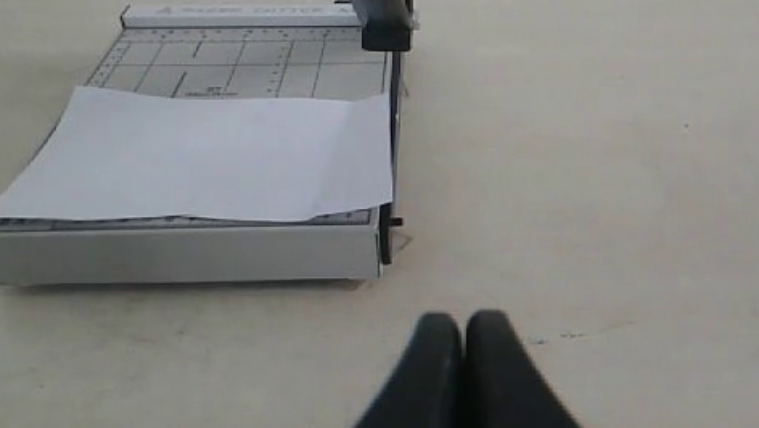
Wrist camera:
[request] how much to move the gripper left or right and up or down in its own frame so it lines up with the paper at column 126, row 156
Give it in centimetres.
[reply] Left 16.7 cm / down 6.6 cm
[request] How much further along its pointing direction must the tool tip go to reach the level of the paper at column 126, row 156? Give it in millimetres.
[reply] 278 mm
